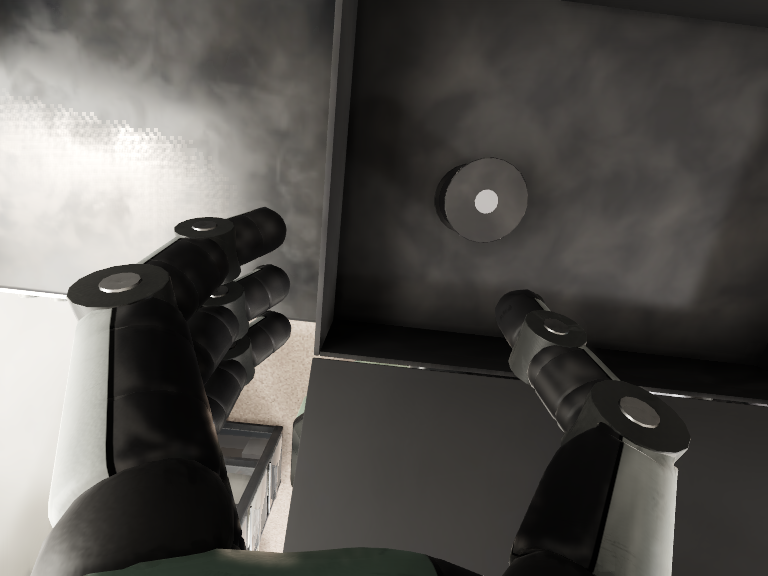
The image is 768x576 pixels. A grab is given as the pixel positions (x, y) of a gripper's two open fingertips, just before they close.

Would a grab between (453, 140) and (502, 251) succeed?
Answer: Yes

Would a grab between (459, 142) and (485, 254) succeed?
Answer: Yes

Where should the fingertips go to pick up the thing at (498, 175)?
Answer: [[466, 251], [484, 144]]

